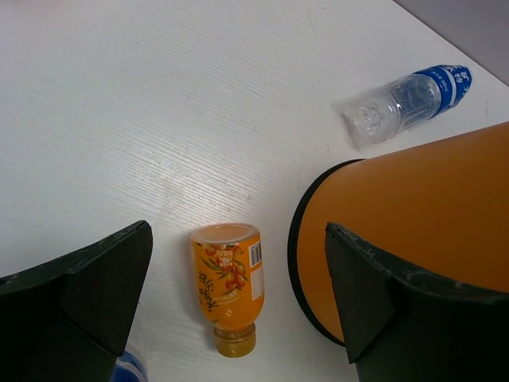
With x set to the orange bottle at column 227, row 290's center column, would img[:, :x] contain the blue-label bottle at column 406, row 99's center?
No.
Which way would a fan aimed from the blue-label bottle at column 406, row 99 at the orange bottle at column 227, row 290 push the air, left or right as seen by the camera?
Left.
